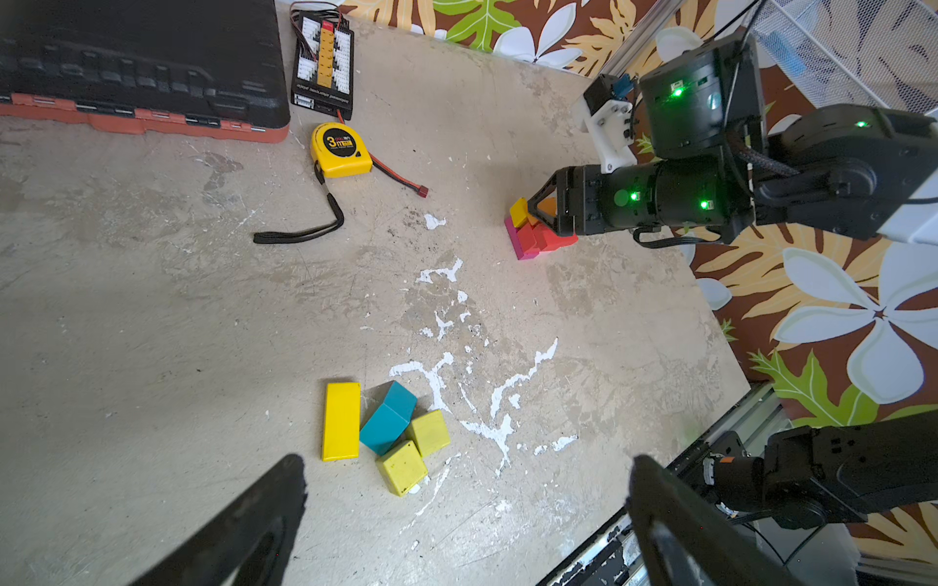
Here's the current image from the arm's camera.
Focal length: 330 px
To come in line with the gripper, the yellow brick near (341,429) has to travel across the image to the right.
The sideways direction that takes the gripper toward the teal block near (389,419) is left.
